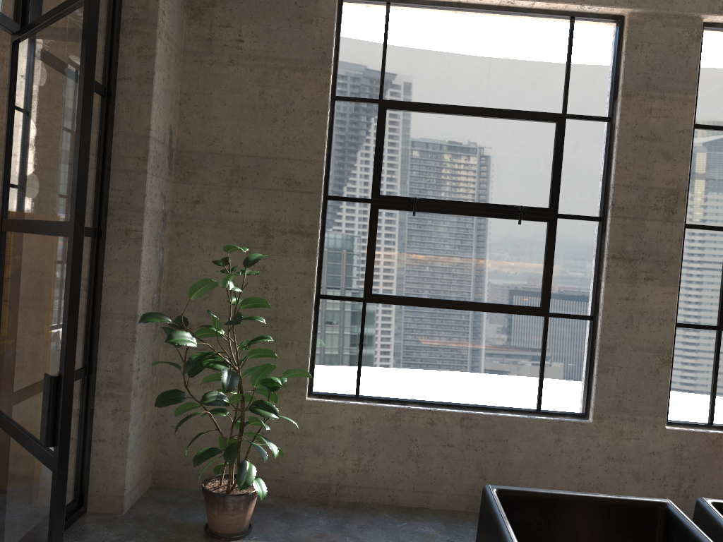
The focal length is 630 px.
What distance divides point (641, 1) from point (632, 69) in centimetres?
40

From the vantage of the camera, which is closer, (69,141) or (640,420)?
(69,141)

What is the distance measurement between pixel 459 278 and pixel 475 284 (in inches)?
4.2

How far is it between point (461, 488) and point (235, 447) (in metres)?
1.51

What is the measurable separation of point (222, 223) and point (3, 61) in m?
1.67

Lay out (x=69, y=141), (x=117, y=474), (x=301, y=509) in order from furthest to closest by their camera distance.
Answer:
(x=301, y=509), (x=117, y=474), (x=69, y=141)

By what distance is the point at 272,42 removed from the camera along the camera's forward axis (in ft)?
12.6

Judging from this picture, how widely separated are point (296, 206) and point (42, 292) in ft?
6.24

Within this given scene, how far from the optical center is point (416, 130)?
3930 mm

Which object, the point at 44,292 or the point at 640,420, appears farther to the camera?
the point at 640,420

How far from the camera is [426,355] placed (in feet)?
13.0

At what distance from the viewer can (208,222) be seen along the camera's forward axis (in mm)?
3879

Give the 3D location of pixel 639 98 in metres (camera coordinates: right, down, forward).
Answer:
(1.71, -1.06, 3.85)

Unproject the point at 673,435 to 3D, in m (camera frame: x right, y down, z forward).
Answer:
(1.94, 1.03, 3.89)

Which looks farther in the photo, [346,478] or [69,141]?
[346,478]

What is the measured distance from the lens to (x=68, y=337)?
6.45 feet

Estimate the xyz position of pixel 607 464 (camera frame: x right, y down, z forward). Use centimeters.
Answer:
(153, 121, 390)

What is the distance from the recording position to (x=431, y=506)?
391 cm

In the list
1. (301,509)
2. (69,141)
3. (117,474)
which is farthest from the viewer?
(301,509)

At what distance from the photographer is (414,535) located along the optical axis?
3.51 m

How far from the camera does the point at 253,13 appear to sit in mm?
3846

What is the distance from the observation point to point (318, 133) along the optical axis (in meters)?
3.86

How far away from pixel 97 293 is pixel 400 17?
2.45 m
